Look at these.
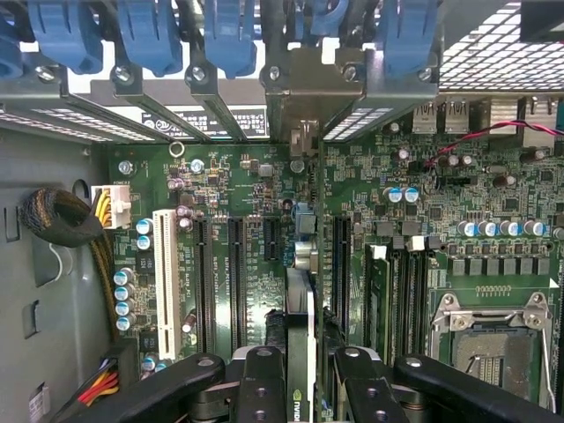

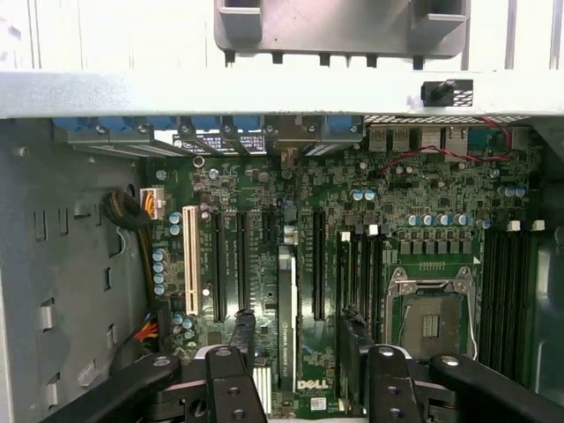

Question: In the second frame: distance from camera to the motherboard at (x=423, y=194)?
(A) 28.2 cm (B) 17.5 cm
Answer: A

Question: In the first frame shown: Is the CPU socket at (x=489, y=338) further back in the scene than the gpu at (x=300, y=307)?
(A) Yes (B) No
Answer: A

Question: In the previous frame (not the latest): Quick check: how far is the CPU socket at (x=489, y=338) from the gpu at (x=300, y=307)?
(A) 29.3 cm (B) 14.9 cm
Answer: B

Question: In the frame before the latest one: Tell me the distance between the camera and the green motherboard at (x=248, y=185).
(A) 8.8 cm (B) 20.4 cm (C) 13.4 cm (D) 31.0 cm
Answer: B

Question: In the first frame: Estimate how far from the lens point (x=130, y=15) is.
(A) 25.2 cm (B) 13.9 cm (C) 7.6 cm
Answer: C

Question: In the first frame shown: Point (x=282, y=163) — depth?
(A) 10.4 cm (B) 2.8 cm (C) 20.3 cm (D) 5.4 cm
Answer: C

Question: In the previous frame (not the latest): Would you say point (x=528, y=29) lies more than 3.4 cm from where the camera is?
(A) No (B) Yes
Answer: B

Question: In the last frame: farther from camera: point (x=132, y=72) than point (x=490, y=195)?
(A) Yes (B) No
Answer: B

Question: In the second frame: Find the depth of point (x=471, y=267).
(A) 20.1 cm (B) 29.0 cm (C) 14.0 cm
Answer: B

